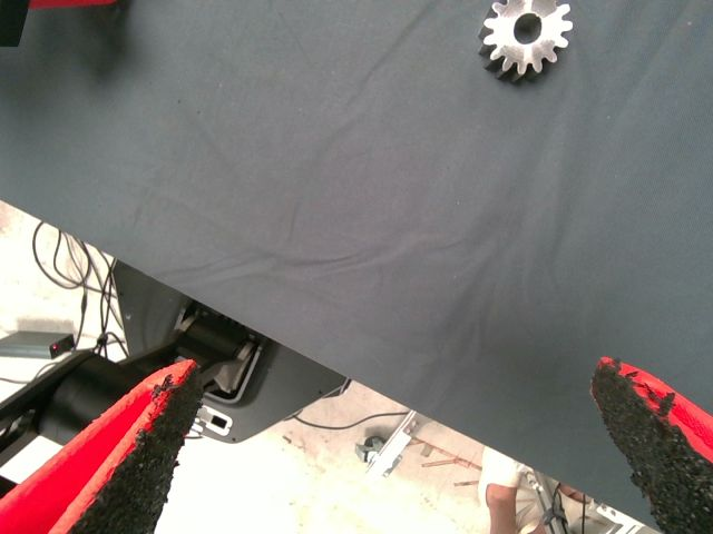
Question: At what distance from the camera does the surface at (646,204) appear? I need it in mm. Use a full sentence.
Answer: The distance from the camera to the surface at (646,204) is 296 mm.

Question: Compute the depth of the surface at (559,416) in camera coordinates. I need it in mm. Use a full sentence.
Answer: The estimated depth of the surface at (559,416) from the camera is 342 mm.

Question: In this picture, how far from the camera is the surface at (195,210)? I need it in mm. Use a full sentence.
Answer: The photo places the surface at (195,210) at a depth of 333 mm.

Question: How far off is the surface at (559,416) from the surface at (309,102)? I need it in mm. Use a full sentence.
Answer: The direct distance between the surface at (309,102) and the surface at (559,416) works out to 313 mm.

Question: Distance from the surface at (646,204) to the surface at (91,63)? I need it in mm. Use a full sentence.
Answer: The distance separating the surface at (91,63) and the surface at (646,204) is roughly 414 mm.

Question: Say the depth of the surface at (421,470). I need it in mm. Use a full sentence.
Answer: From where the picture was taken, the surface at (421,470) is about 1300 mm away.

